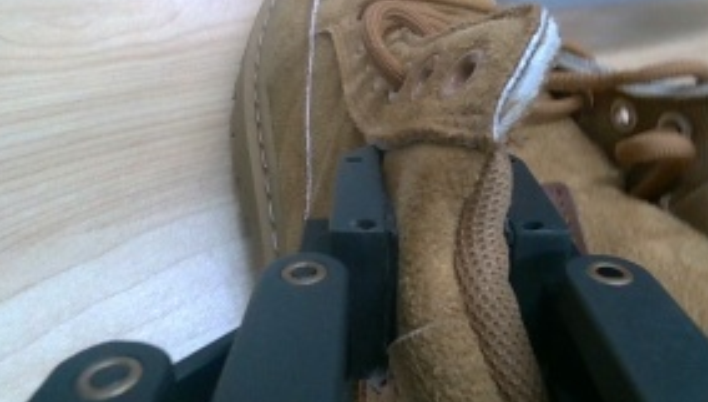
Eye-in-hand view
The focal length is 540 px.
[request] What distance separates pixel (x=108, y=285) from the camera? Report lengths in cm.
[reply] I'd say 19.3 cm.
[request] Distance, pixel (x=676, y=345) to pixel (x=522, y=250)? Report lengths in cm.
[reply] approx 2.6 cm
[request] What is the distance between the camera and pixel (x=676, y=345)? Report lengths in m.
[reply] Its depth is about 0.059 m.
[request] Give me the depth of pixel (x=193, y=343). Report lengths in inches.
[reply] Its depth is about 7.5 in.
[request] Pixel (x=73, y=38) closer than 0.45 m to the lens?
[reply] Yes.
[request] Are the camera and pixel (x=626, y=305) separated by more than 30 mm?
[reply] Yes.
